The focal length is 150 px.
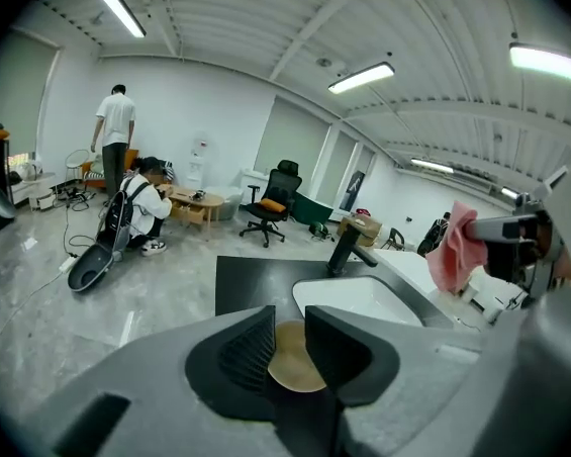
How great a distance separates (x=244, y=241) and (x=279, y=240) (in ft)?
1.90

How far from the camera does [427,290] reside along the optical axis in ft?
3.09

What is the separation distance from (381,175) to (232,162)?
14.929 feet

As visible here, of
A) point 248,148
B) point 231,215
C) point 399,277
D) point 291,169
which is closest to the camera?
point 399,277

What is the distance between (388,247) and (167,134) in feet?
17.86

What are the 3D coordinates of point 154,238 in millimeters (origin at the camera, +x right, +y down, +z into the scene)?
(-1320, 92, 1271)

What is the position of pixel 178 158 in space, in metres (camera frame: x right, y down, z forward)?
(-2.052, -1.341, 2.450)

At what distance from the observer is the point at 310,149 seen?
351.2cm

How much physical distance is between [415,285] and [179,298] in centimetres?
190.8

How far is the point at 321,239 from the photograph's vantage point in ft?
9.67

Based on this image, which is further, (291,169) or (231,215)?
(231,215)

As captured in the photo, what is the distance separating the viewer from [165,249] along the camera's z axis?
4.385 feet

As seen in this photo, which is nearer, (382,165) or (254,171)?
(254,171)

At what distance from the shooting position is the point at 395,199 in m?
4.54

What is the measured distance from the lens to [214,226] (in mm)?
2090

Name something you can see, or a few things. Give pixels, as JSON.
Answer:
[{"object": "bowl", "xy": [294, 366]}]

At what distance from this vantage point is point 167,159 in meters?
2.37

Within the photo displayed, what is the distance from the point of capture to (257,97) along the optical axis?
2.51 meters
